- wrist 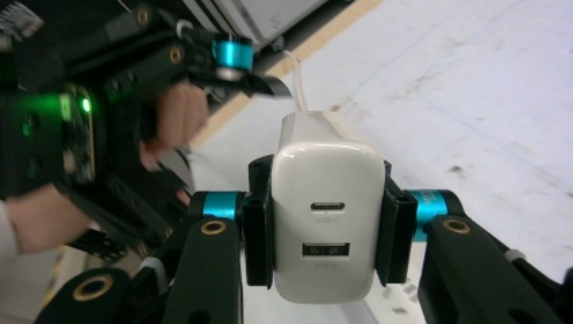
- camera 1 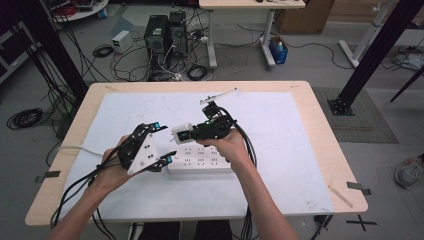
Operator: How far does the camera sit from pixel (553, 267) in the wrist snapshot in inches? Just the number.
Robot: 7.4
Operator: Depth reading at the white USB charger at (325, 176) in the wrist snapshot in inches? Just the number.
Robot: 3.0
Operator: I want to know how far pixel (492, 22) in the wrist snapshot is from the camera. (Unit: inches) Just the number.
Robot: 12.9
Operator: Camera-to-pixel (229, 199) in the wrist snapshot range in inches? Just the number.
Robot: 3.3
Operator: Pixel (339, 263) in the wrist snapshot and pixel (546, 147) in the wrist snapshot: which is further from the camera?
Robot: pixel (546, 147) in the wrist snapshot
